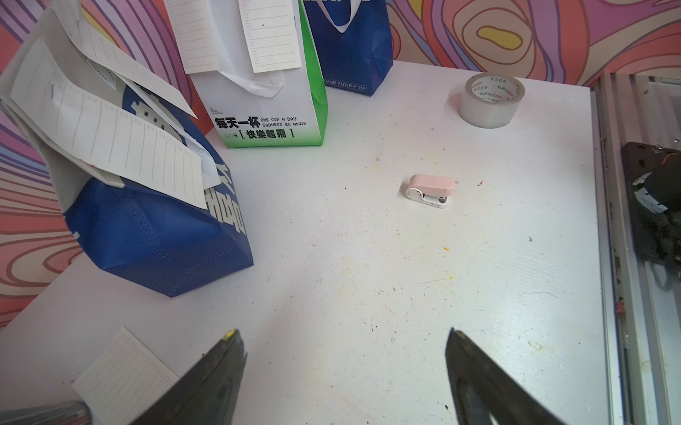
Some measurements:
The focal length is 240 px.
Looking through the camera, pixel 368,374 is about 26 cm away.
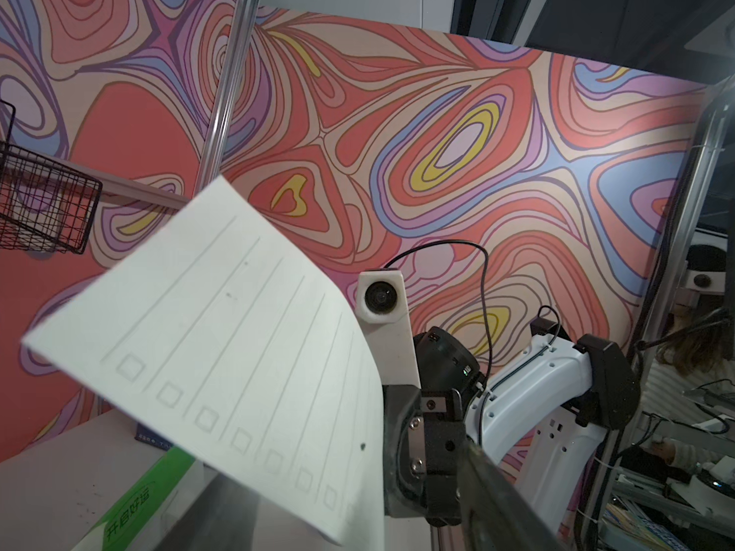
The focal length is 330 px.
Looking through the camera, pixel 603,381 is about 39 cm away.
